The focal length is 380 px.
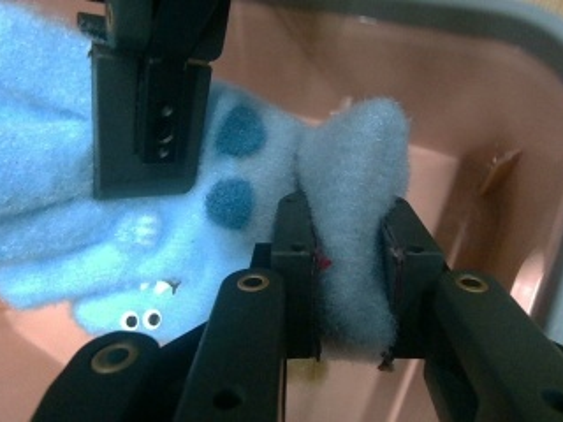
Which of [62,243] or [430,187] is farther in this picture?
[430,187]

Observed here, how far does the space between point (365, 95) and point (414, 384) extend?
12.3 cm

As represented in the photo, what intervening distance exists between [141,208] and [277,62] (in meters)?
0.096

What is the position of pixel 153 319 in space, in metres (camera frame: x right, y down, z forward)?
(-0.037, 0.032, 0.115)

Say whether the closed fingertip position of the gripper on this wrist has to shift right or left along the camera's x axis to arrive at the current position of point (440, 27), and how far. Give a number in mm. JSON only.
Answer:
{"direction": "right", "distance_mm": 30}

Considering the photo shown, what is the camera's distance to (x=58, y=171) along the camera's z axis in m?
0.092

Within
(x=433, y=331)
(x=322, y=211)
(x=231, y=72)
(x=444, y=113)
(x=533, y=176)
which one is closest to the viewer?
(x=433, y=331)

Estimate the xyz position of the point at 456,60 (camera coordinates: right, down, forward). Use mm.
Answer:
(55, -47, 116)

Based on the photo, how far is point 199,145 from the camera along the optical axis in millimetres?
100

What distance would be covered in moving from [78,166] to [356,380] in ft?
0.443

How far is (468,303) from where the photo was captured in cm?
6.2

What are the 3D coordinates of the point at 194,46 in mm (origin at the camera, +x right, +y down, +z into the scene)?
(-17, -32, 74)

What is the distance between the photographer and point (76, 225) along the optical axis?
3.99 inches

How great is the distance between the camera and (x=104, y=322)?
4.55 inches

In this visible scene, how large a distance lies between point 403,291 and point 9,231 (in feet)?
0.295

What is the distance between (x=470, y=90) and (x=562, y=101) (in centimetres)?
3.5

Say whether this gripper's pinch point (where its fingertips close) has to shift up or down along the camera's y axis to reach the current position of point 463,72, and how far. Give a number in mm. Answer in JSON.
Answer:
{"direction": "up", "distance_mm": 52}

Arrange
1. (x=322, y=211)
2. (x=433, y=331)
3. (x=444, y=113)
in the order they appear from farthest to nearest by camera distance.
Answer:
(x=444, y=113) > (x=322, y=211) > (x=433, y=331)

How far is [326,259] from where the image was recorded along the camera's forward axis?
82 millimetres

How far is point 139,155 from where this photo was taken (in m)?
0.093

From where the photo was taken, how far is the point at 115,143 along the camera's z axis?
3.48 inches

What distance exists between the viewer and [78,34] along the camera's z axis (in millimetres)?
90

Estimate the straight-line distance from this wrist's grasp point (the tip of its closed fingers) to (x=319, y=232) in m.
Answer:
0.028

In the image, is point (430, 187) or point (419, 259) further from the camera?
point (430, 187)

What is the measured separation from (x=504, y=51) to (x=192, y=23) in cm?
8.5

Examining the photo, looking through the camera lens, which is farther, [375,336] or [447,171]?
[447,171]

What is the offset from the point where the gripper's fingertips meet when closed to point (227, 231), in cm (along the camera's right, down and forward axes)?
(-3.1, -0.2, -1.1)
